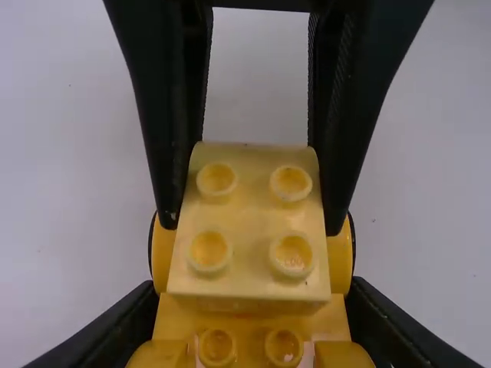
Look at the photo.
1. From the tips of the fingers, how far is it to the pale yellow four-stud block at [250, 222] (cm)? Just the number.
3.4
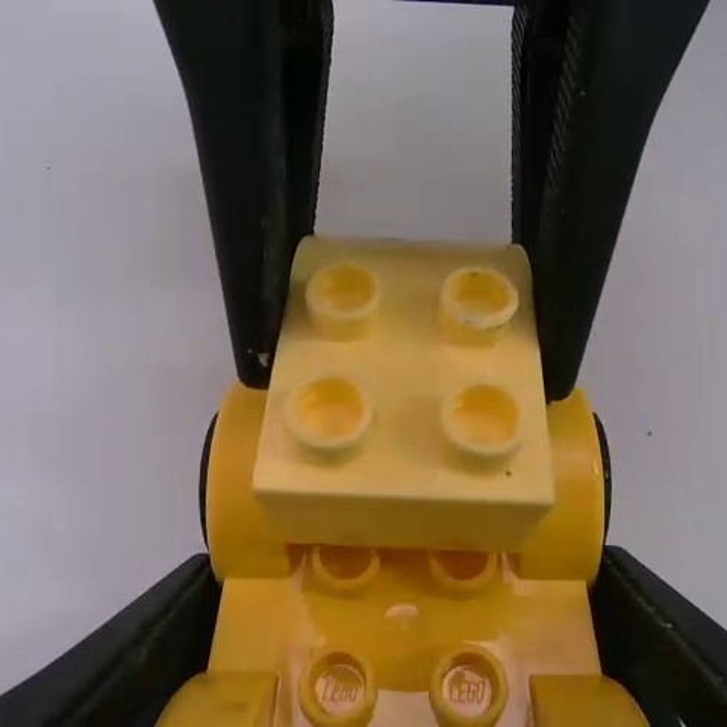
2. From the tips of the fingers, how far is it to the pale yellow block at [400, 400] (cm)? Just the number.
4.0
